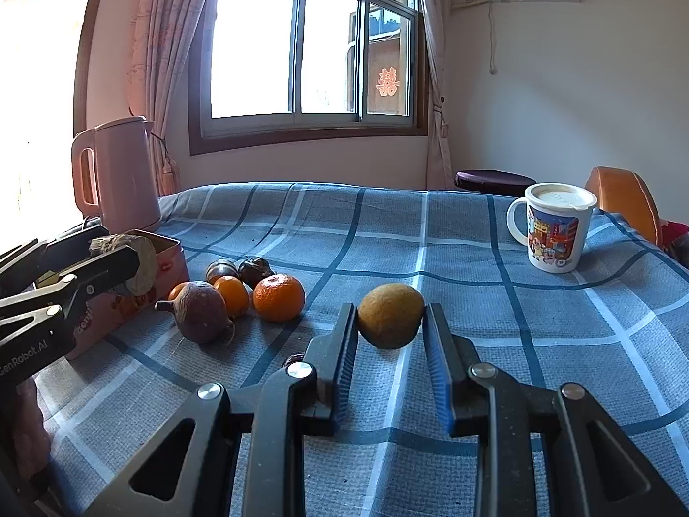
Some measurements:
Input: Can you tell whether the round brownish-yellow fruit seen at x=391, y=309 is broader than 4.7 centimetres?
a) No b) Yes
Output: a) No
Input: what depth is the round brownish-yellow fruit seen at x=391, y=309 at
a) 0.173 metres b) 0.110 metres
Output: b) 0.110 metres
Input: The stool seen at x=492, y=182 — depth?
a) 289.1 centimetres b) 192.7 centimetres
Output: b) 192.7 centimetres
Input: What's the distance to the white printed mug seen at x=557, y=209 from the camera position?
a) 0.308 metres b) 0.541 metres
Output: a) 0.308 metres
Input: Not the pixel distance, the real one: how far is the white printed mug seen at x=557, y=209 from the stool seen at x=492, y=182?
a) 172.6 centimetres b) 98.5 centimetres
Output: a) 172.6 centimetres
